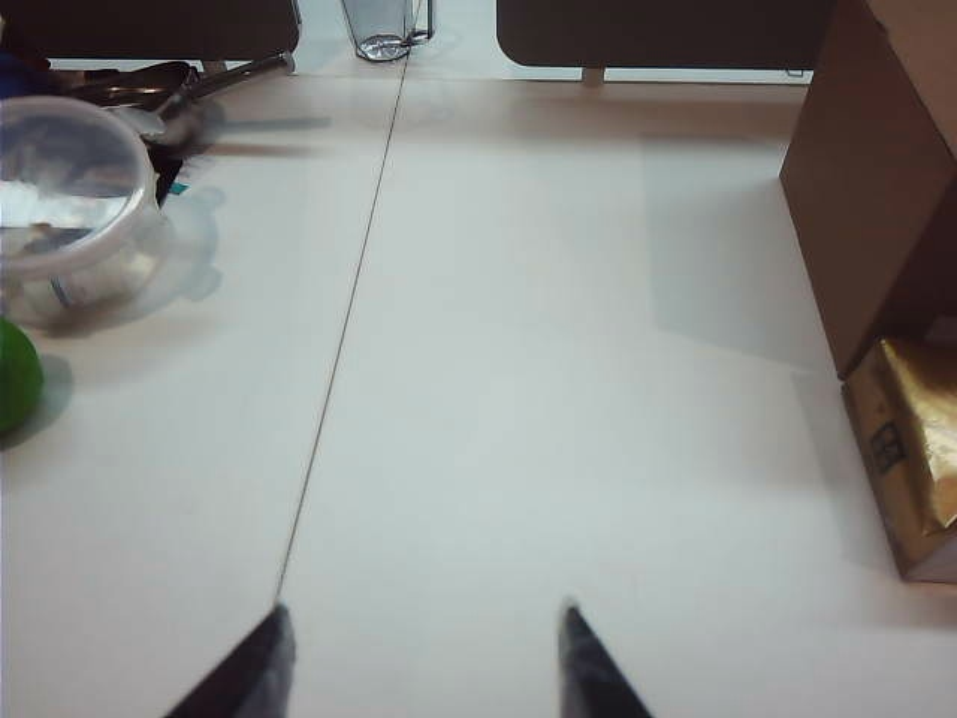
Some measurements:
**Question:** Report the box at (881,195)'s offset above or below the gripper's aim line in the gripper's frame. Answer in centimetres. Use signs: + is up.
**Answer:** -3.5

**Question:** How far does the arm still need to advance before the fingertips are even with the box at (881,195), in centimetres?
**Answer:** 35.5

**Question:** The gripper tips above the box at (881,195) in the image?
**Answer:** no

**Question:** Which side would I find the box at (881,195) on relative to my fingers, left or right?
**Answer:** right

